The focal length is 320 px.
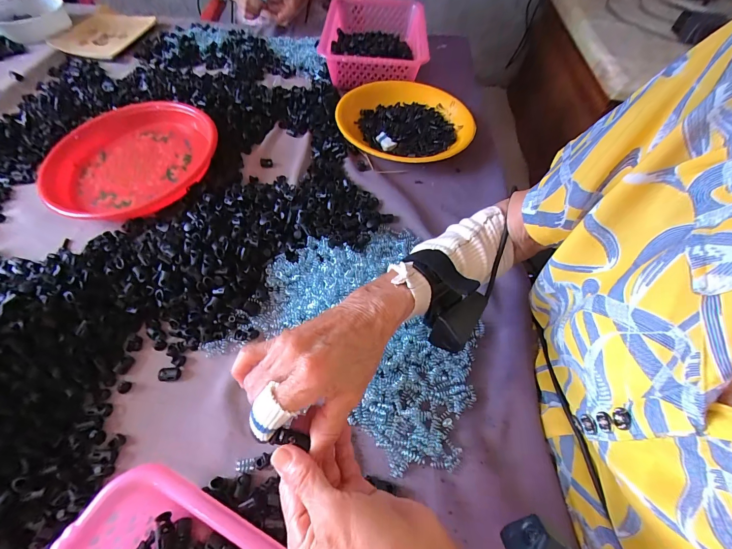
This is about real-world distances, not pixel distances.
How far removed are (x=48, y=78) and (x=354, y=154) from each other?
2.131 feet

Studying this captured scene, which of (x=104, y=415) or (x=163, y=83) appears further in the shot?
(x=163, y=83)

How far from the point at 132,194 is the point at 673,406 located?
641 mm

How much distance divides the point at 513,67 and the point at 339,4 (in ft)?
3.622

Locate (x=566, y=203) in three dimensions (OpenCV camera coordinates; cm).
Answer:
(16.0, -5.7, 25.6)

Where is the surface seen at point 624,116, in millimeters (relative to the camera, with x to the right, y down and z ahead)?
(181, -111, 226)

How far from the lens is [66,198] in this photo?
478 mm

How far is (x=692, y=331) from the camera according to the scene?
18.8 cm

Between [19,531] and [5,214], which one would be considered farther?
[5,214]

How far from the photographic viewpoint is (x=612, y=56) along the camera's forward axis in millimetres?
927

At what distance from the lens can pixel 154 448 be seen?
0.318 meters

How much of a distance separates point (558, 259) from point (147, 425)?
1.426ft

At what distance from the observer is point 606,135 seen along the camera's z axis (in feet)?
0.771

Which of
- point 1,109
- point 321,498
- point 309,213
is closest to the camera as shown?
point 321,498

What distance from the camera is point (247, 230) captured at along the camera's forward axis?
0.432m

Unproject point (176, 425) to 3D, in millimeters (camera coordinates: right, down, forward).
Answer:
(-194, 155, 330)

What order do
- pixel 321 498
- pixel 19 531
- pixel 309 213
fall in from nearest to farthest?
1. pixel 321 498
2. pixel 19 531
3. pixel 309 213

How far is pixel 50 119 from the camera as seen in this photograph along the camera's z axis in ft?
1.826

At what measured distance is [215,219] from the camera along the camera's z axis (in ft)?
1.425

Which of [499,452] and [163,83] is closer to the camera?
[499,452]

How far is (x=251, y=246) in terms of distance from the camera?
0.417 metres

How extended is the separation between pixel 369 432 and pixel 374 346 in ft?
0.464

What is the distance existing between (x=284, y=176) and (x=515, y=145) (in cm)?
108.7
